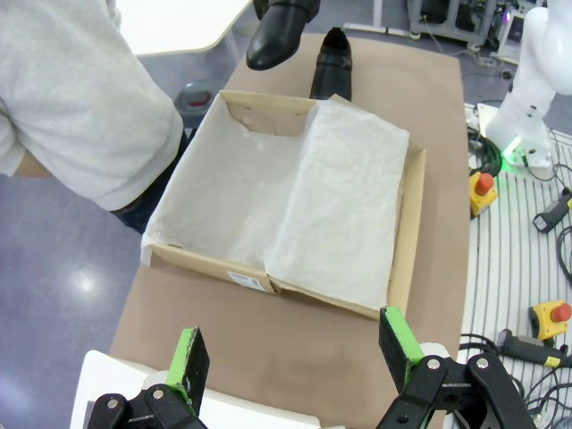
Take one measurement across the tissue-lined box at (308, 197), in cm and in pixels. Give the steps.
Real size ≈ 43.1 cm
Opposite edges: (178, 166), (418, 224)
Size in the image = √((418 − 178)² + (224 − 166)²) = 247 px
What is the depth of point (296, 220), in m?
0.479
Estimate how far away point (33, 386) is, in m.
1.362
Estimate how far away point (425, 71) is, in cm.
72.2
